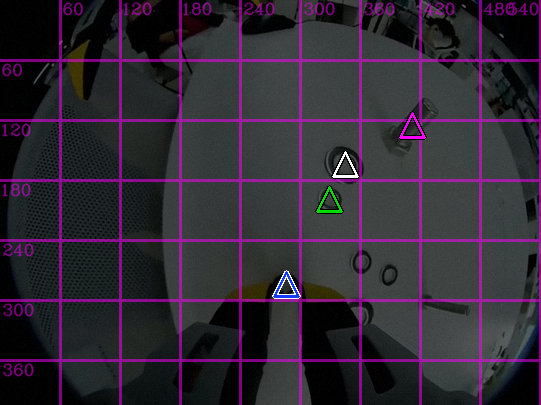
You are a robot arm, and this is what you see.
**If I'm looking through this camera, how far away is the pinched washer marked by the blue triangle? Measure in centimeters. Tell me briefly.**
Close to 11.8 cm.

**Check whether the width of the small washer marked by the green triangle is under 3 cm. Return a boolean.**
true

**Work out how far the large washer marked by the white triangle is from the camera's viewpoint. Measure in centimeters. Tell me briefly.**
Approximately 14.1 cm.

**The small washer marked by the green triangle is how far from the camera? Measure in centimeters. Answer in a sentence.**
That's 13.4 cm.

